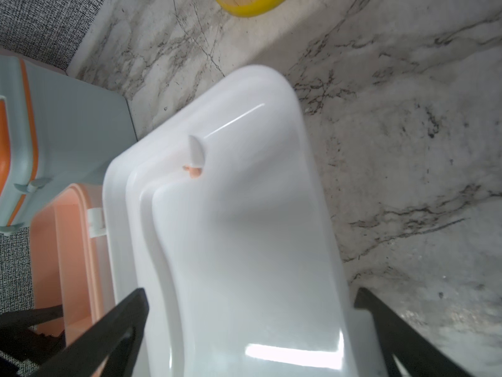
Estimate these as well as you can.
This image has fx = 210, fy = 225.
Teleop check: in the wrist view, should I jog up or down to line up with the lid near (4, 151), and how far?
Up by 1.7 cm

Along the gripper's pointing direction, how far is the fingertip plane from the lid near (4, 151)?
Around 14.6 cm

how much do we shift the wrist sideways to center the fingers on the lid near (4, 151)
Left by 26.0 cm

